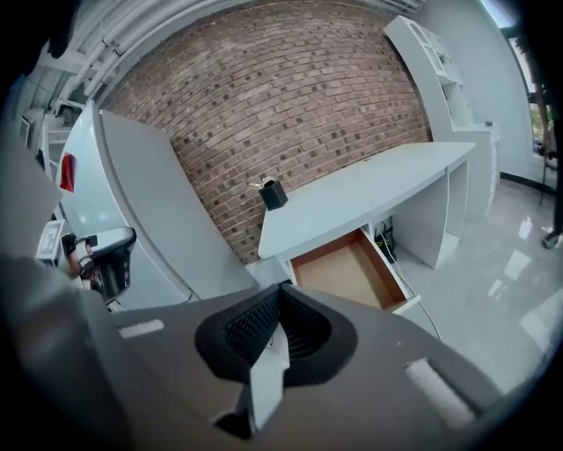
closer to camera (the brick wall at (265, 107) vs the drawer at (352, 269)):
the drawer
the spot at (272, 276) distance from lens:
1067 millimeters
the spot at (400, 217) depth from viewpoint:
803 millimeters
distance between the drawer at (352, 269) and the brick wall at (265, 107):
999 millimeters
